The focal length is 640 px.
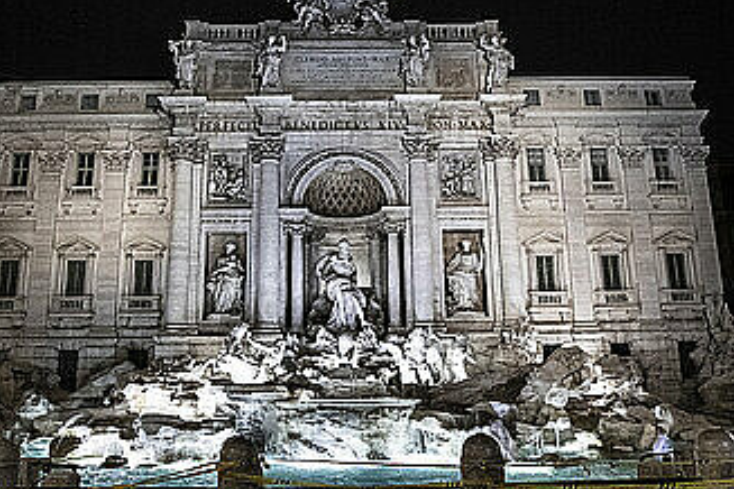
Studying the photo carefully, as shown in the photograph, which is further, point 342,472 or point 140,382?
point 140,382

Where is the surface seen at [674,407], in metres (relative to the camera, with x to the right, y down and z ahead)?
(10.34, 5.48, 21.94)

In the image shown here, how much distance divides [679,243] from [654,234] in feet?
3.89

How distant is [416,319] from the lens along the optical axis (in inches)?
1060

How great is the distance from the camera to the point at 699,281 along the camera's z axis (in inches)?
1164

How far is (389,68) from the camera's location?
30076mm

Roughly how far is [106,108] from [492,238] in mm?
19511

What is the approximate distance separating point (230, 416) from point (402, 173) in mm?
14553

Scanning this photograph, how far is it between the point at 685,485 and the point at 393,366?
562 inches

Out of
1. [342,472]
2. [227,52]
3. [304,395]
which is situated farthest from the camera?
[227,52]

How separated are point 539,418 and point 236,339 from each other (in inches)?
416

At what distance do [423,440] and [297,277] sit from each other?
1161 centimetres

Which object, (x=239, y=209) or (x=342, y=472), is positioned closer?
(x=342, y=472)

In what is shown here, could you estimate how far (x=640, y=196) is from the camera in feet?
100

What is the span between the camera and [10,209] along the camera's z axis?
97.2 ft

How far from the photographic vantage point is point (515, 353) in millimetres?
24622

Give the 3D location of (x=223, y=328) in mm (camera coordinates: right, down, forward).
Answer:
(-6042, 3517, 26685)

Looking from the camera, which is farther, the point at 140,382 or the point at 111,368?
the point at 111,368

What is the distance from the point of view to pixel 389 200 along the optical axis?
28818 millimetres

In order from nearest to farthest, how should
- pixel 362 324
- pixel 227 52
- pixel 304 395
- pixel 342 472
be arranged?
1. pixel 342 472
2. pixel 304 395
3. pixel 362 324
4. pixel 227 52

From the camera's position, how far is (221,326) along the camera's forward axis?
26743 millimetres

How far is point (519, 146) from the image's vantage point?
3069cm

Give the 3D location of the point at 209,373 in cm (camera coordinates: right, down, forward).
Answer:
(-526, 430, 2126)
